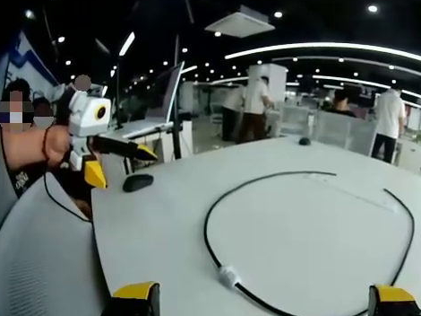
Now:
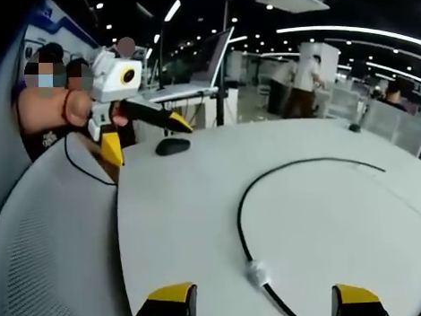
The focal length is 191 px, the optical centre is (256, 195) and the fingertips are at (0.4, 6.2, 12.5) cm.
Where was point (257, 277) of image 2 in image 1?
[228, 279]
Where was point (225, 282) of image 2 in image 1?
[198, 287]
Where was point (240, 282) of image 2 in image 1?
[213, 285]
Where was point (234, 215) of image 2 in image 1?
[200, 233]
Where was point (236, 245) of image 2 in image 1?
[206, 256]
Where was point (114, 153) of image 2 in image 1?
[97, 176]
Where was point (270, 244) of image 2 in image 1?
[237, 252]
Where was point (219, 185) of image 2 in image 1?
[184, 210]
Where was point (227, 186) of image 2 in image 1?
[191, 210]
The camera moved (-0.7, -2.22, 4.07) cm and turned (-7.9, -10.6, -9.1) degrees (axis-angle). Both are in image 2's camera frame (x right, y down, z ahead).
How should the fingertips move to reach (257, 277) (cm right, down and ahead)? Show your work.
Match in image 1: (228, 279)
Lens distortion: small
With the camera's turn undone = (228, 279) rotated by (7.9, 10.6, 9.1) degrees = (254, 246)
Shift in y = 246 - 277 = -31 px
Pixels from centre = 246 - 195 = 51 px
Depth = (focal length · move down - pixels from centre · move ahead) / shift = (191 · (-2.22) - 51 · 4.07) / (-31) = (-424.02 - 207.57) / (-31) = -631.59 / (-31) = 20.4 cm
Right of the camera ≈ 0.1 cm
Down from the camera ≈ 9.3 cm
From the fingertips = (right, down, depth) - fingertips = (0.1, 9.3, 20.4) - (0.4, 6.2, 12.5) = (-0.3, 3.1, 7.9) cm
Between the fingers? no
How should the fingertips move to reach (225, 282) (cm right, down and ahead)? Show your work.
Match in image 1: (198, 287)
Lens distortion: too large to triangulate
Depth by eye ≈ 20.6 cm
Right of the camera ≈ -3.7 cm
Down from the camera ≈ 10.2 cm
From the fingertips = (right, down, depth) - fingertips = (-3.7, 10.2, 20.6) - (0.4, 6.2, 12.5) = (-4.1, 4.0, 8.1) cm
Between the fingers? no
